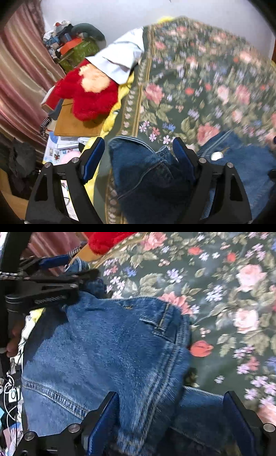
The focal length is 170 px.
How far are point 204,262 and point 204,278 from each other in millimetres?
30

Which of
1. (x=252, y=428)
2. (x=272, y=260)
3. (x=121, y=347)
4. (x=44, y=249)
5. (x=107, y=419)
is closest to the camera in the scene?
(x=252, y=428)

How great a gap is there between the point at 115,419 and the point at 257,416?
0.286ft

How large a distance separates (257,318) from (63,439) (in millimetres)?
225

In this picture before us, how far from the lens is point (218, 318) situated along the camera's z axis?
0.204 m

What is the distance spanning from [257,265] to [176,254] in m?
0.136

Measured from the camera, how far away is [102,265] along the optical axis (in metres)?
0.282

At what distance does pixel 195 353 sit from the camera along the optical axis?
202 mm

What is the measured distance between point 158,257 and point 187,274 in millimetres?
64

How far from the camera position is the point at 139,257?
278 mm

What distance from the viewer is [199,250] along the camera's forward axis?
24.0 cm

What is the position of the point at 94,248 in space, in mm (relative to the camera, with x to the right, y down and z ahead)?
(-136, -269, 420)

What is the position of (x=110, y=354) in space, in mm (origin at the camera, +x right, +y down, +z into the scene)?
(-23, 9, 140)

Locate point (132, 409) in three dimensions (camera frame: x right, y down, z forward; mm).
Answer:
(-5, 45, 112)

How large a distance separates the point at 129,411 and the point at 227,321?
16.7cm

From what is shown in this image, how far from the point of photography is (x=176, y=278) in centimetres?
24.9

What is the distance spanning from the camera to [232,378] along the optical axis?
0.523ft

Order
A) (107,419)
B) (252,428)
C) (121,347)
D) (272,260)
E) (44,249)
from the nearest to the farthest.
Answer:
(252,428), (107,419), (121,347), (272,260), (44,249)

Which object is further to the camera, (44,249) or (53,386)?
(44,249)

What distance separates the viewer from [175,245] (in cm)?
26.5

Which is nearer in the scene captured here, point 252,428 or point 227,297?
point 252,428

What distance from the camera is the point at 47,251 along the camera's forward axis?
121.3 cm

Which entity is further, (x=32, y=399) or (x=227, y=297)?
(x=227, y=297)
